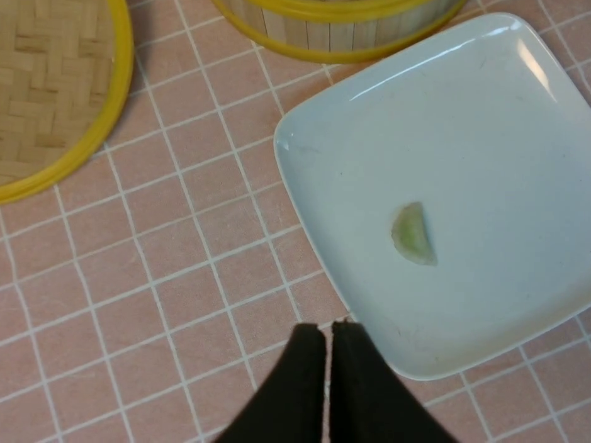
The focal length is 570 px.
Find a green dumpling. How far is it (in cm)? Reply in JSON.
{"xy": [410, 237], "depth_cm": 42.9}
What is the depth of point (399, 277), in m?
0.425
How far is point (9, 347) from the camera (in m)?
0.426
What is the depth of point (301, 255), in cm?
43.7
